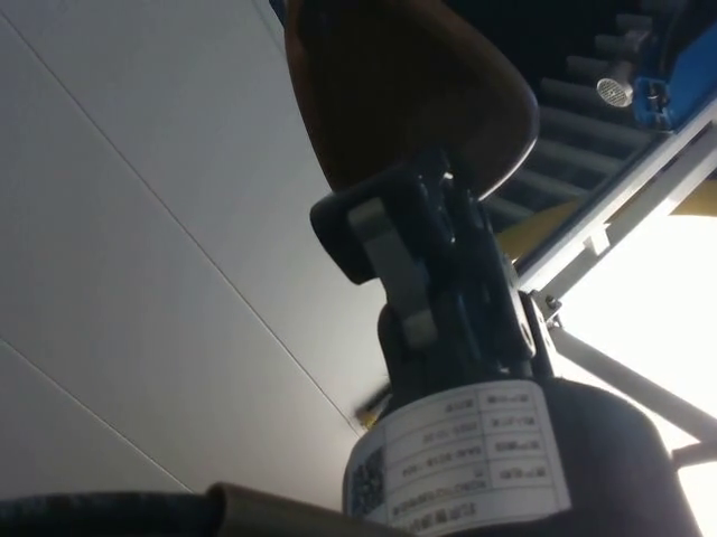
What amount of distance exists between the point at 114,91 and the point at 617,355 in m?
1.229

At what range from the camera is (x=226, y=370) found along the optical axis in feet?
5.742

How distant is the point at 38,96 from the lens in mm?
1299

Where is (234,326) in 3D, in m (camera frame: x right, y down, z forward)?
(-0.316, 0.115, 1.709)

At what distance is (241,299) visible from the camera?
1684 millimetres

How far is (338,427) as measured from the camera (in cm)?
201.5

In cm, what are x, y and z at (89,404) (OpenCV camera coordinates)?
(-63.0, 28.8, 159.4)

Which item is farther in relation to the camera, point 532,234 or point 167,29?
point 532,234

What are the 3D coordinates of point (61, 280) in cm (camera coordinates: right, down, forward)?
(-63.0, -0.1, 144.5)

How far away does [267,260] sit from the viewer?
66.22 inches

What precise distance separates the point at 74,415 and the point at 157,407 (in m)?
0.190

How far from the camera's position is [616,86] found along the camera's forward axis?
5.830 feet

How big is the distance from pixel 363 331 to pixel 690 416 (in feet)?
2.820

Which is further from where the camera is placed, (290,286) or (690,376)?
(290,286)

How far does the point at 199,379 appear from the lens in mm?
1720

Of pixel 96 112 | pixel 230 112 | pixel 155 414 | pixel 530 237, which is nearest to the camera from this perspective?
pixel 96 112

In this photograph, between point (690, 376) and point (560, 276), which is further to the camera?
point (560, 276)

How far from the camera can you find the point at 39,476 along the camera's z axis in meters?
1.596

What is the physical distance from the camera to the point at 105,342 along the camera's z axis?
1.554 meters

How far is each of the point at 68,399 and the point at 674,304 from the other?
138.7 cm

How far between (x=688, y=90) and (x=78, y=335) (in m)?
1.557

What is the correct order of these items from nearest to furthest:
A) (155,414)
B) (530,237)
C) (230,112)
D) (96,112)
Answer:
(96,112) → (230,112) → (155,414) → (530,237)

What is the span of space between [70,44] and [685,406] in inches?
54.83
